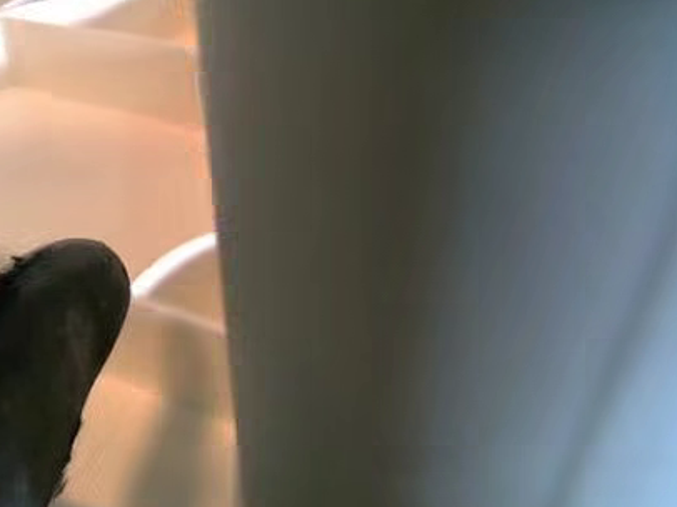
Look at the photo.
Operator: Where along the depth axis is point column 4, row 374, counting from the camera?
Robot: 6.4 centimetres
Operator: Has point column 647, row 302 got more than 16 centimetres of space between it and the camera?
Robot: No
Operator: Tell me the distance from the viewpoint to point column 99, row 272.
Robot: 8.7 centimetres
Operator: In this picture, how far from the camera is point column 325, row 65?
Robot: 6.5 centimetres
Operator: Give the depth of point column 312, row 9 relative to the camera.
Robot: 6.4 centimetres
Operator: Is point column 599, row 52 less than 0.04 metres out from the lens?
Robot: No
